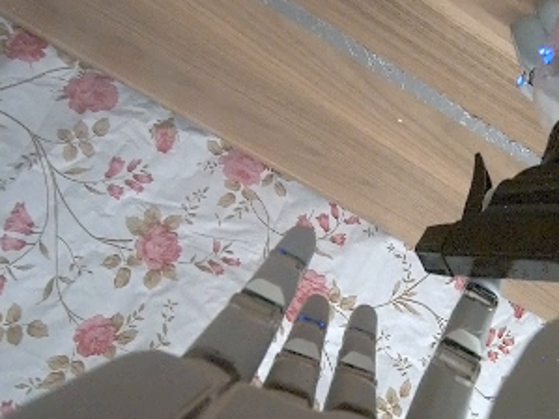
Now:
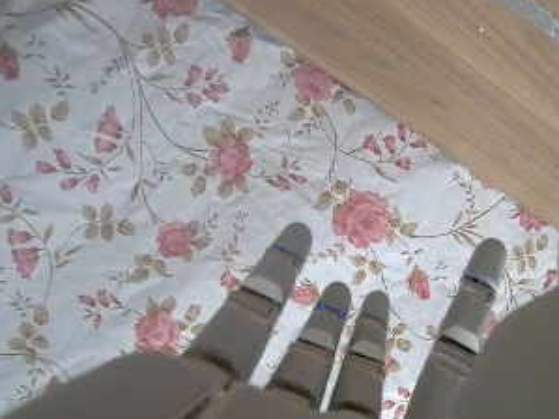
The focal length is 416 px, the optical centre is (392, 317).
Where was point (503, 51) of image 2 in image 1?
[422, 138]
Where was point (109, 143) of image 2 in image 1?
[18, 240]
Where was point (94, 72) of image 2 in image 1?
[1, 168]
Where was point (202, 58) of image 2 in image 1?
[124, 150]
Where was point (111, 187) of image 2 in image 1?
[19, 287]
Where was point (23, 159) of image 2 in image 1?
out of view
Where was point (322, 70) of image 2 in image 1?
[250, 156]
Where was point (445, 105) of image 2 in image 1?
[374, 185]
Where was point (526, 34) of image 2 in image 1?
[440, 124]
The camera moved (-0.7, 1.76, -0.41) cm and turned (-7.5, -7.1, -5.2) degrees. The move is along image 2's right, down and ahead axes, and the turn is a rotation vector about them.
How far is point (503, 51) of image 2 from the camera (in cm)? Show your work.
In image 1: (422, 138)
Lens distortion: small, but non-square pixels can throw off triangulation
Estimated depth: about 41.0 cm
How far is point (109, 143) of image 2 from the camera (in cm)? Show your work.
In image 1: (18, 240)
Lens distortion: small, but non-square pixels can throw off triangulation
Estimated depth: about 54.0 cm
